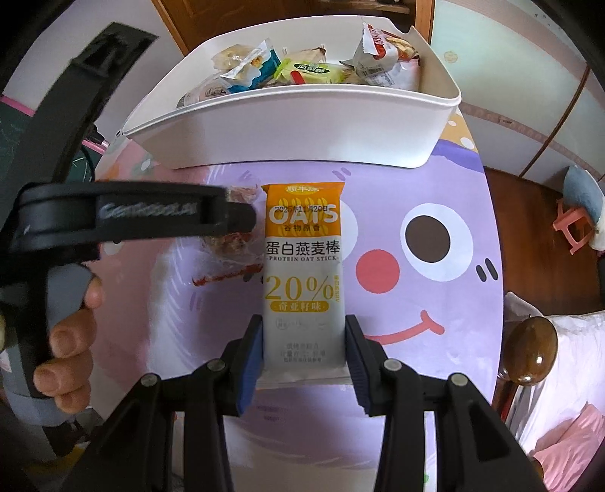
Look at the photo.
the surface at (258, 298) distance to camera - 17.2 centimeters
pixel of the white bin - (303, 125)
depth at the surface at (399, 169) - 18.2 centimeters
